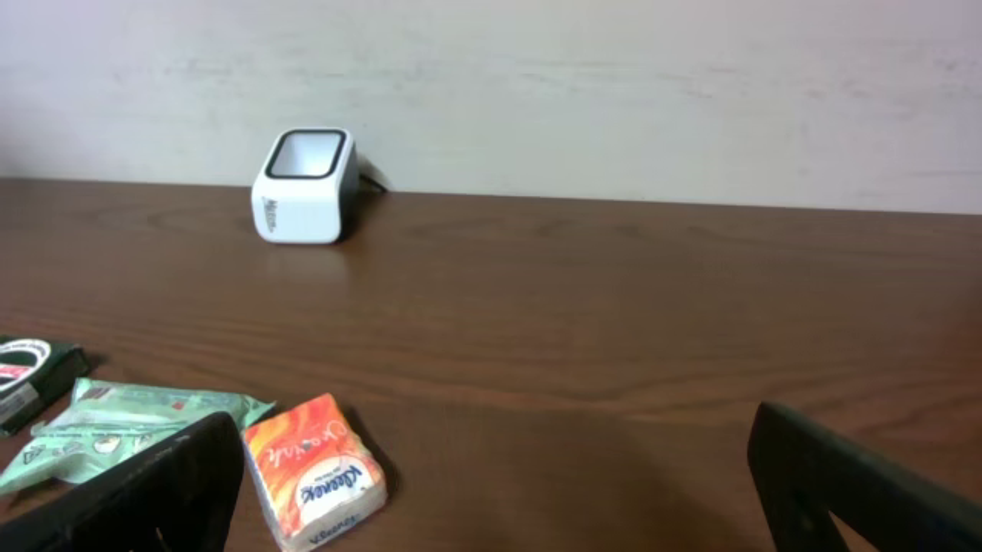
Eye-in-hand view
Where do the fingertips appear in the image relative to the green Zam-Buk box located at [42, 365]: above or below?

Below.

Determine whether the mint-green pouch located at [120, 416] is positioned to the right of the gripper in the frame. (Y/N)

N.

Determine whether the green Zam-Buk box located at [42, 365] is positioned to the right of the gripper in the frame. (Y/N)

N.

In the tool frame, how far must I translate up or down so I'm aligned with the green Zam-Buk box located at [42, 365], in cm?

Down: 11.2 centimetres.

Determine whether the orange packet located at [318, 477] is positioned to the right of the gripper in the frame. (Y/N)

N.

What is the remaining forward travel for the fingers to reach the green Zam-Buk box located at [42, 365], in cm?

18.7 centimetres.

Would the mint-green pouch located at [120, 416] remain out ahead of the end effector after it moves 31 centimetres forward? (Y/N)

N.

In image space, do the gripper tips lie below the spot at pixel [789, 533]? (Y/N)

N.

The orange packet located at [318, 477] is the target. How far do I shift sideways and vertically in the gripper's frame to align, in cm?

Left: 8.1 centimetres, then down: 11.7 centimetres.

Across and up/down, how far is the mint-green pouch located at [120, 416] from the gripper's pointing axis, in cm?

Left: 20.5 centimetres, then down: 11.5 centimetres.

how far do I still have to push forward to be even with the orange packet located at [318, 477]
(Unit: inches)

4.1 inches.

